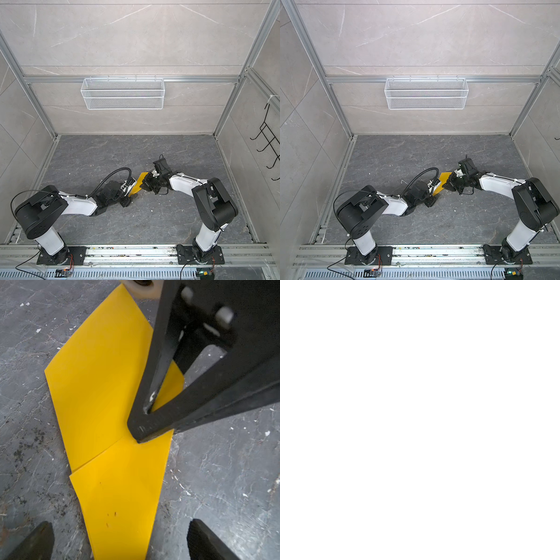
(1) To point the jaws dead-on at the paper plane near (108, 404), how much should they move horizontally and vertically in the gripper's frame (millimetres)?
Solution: Left: 7 mm; up: 47 mm
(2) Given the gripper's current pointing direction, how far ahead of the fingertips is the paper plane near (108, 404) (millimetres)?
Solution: 58 mm
